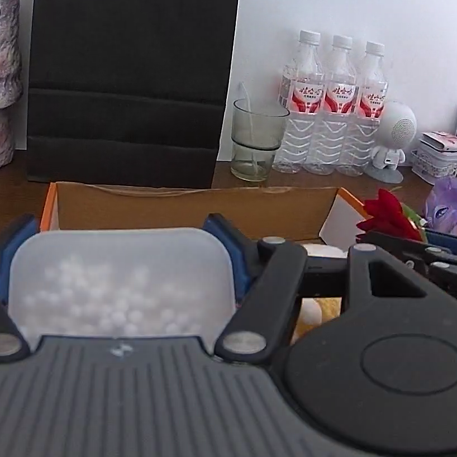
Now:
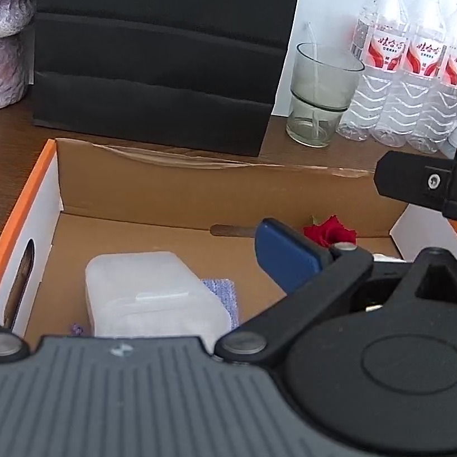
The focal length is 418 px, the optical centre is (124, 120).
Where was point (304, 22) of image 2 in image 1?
[238, 83]
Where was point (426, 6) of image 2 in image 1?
[338, 57]
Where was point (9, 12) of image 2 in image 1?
[4, 88]
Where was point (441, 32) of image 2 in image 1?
[353, 76]
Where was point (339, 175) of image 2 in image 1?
[273, 192]
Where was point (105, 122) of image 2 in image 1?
[86, 174]
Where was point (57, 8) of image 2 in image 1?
[45, 84]
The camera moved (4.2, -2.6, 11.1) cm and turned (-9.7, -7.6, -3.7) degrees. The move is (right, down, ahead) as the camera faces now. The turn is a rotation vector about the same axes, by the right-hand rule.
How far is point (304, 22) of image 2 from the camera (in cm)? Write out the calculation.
In image 1: (238, 83)
Lens distortion: too large to triangulate
Depth ≈ 48.3 cm
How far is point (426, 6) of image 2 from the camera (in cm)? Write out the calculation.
In image 1: (338, 57)
Lens distortion: too large to triangulate
Depth ≈ 40.7 cm
